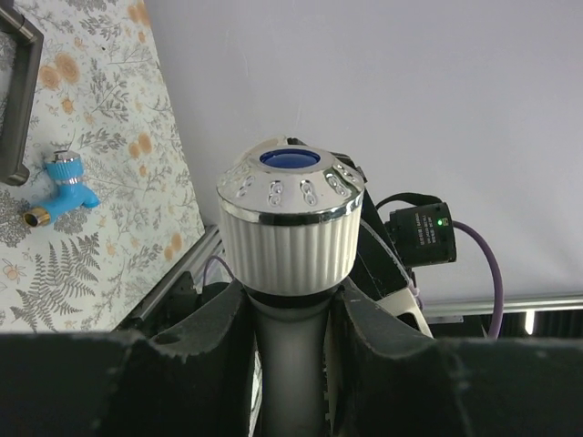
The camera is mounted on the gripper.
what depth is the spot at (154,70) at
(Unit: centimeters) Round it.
About 71 cm.

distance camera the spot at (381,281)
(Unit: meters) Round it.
About 0.24 m.

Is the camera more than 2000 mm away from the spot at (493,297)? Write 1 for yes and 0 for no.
0

